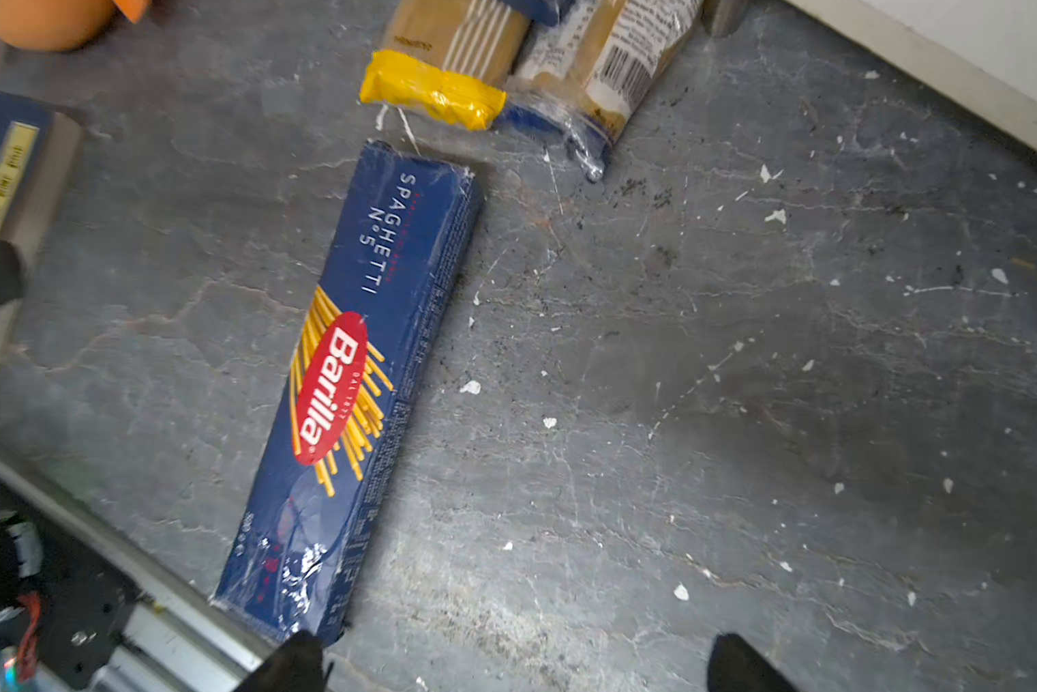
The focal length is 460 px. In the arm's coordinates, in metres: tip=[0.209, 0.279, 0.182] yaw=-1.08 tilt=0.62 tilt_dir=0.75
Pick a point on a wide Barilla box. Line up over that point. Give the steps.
Wide Barilla box: at (412, 200)
Where the gripper would land: (568, 524)
Error right in the image ~ -0.081 m
Error up in the image ~ 0.173 m
Image right, in the arm's axes = (cos(yaw), sin(yaw)) = (cos(-1.08), sin(-1.08)) = (0.471, -0.882)
Image up, in the arm's axes = (-sin(yaw), cos(yaw)) = (0.882, 0.471)
Move = error right * image right + error up * image up = -0.081 * (0.471, -0.882) + 0.173 * (0.882, 0.471) = (0.114, 0.153) m
Target = tip + move = (0.209, 0.279) + (0.114, 0.153) = (0.323, 0.432) m
Length of the move = sqrt(0.114**2 + 0.153**2) = 0.191 m
Lined up before the move (within 0.02 m)? 0.191 >= 0.02, so no
